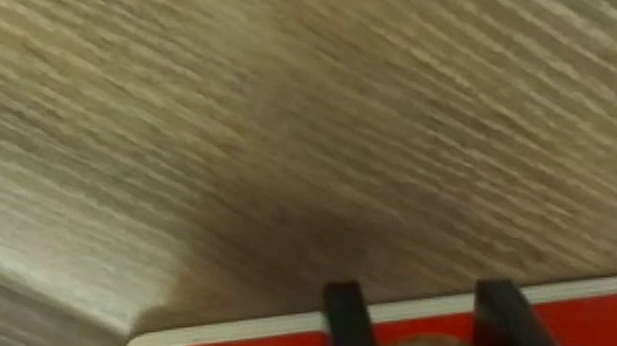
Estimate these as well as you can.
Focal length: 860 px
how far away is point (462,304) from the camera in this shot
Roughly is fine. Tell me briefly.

The distance between the lens and point (462,304) is 21 cm.

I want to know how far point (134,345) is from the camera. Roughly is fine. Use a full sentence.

From the look of it, point (134,345) is 22 cm from the camera.

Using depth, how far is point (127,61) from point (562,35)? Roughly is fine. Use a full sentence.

A straight line from point (127,61) to point (562,35) would be 10 cm long.

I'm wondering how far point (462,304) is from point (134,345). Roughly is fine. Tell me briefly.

Point (134,345) and point (462,304) sit about 8 cm from each other.

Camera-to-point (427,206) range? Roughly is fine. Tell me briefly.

Point (427,206) lies at roughly 21 cm from the camera.

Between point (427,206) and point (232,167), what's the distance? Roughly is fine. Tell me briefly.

The 3D distance between point (427,206) and point (232,167) comes to 5 cm.

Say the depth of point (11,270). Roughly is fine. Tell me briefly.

The distance from the camera to point (11,270) is 22 cm.

